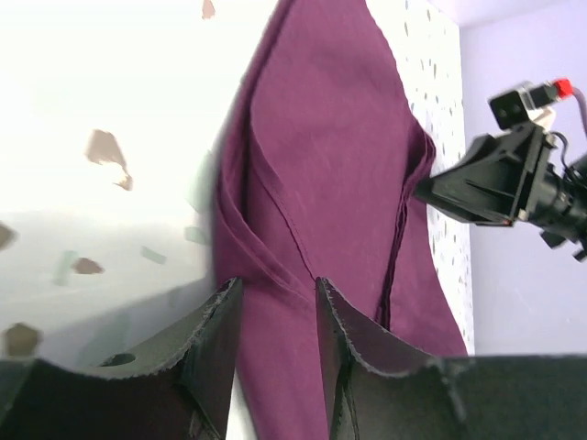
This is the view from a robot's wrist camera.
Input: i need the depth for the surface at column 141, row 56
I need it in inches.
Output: 4.8 in
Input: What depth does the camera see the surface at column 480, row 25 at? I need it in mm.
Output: 619 mm
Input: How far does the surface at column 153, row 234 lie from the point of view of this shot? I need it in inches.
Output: 4.9 in
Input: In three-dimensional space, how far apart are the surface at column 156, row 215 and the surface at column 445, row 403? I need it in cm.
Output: 11.5 cm
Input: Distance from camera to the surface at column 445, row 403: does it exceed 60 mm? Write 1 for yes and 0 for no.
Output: 0
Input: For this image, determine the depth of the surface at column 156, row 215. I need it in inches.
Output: 5.0 in
